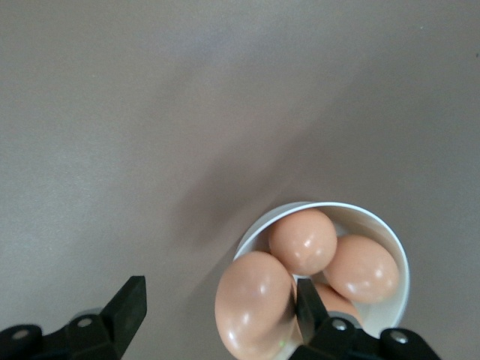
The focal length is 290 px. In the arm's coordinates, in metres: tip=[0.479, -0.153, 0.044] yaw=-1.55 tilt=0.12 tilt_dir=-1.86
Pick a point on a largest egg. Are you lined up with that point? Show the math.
Largest egg: at (254, 299)
Going straight down, the gripper lands at: (222, 286)
Error right in the picture ≈ 0.014 m
Error up in the picture ≈ 0.006 m (measured in the arm's xy plane; from this camera angle, the point appears below the landing spot)
Picture right, in the arm's axes = (cos(yaw), sin(yaw)) = (cos(-1.55), sin(-1.55)) = (0.021, -1.000)
Picture up, in the arm's axes = (-sin(yaw), cos(yaw)) = (1.000, 0.021)
Move = error right * picture right + error up * picture up = 0.014 * (0.021, -1.000) + 0.006 * (1.000, 0.021) = (0.006, -0.014) m
Target = tip + move = (0.479, -0.153) + (0.006, -0.014) = (0.485, -0.167) m
Length of the move = sqrt(0.006^2 + (-0.014)^2) = 0.015 m
Lined up (within 0.02 m)? 0.015 < 0.02, so yes
